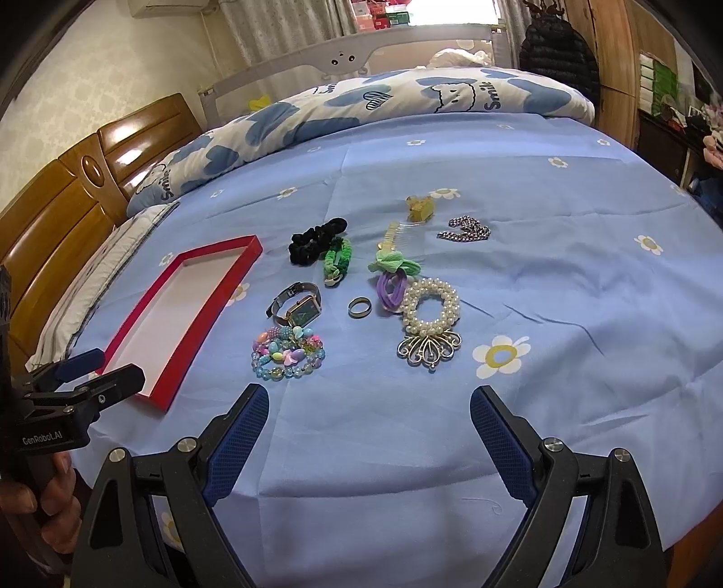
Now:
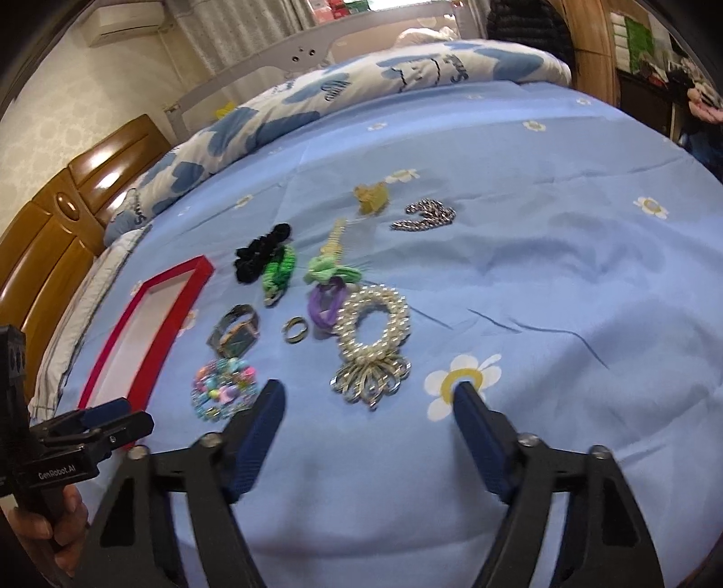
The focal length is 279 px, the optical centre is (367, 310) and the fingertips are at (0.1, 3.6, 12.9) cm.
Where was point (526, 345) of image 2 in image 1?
[547, 332]
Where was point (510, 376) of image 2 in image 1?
[536, 350]
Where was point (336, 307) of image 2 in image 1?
[401, 292]
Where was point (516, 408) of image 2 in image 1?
[542, 372]
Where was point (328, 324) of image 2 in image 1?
[394, 304]
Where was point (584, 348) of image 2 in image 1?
[588, 338]
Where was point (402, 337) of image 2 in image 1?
[455, 319]
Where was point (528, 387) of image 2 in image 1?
[550, 359]
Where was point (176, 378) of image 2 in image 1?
[226, 342]
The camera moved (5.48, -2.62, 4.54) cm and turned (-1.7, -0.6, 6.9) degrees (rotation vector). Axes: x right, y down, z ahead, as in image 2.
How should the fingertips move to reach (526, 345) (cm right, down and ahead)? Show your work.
Match in image 1: (547, 332)
Lens distortion: too large to triangulate
Estimated depth ≈ 14.3 cm
Right of the camera ≈ 9.3 cm
Down from the camera ≈ 2.0 cm
From the fingertips = (right, down, depth) - fingertips = (9.3, 2.0, 14.3) - (0.1, 3.6, 12.9) = (9.2, -1.6, 1.4) cm
Between the fingers? no
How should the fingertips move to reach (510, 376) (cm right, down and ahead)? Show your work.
Match in image 1: (536, 350)
Lens distortion: large, but it mostly cancels out here
Without the rotation = (536, 350) rotated by (1.7, 0.6, -6.9) degrees = (543, 321)
Disparity in y = 321 - 376 = -55 px
Pixels from centre = 321 - 310 = 11 px
Depth = (focal length × move down - pixels from centre × move ahead) / disparity = (279 × (-2.62) - 11 × 4.54) / (-55) = (-730.98 - 49.94) / (-55) = -780.92 / (-55) = 14.2 cm
Right of the camera ≈ 8.2 cm
Down from the camera ≈ 3.8 cm
From the fingertips = (right, down, depth) - fingertips = (8.2, 3.8, 14.2) - (0.1, 3.6, 12.9) = (8.1, 0.2, 1.3) cm
Between the fingers? no
